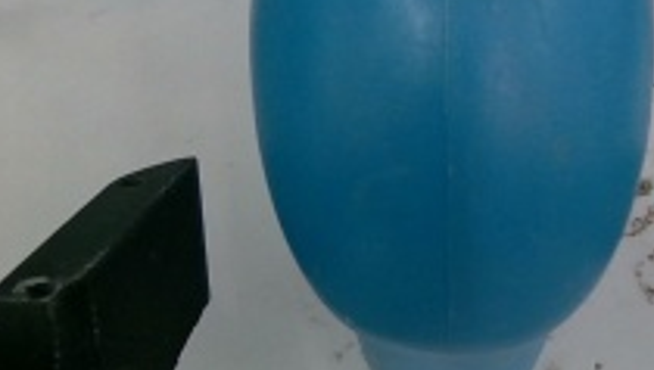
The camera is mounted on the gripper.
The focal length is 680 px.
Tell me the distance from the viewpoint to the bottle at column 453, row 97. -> 2.3 inches
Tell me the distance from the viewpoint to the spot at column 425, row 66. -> 2.3 inches
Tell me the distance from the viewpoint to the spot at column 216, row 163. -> 10.4 inches
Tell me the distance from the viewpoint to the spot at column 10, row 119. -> 11.4 inches
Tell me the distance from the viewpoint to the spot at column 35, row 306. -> 2.7 inches
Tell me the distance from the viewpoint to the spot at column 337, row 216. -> 3.2 inches
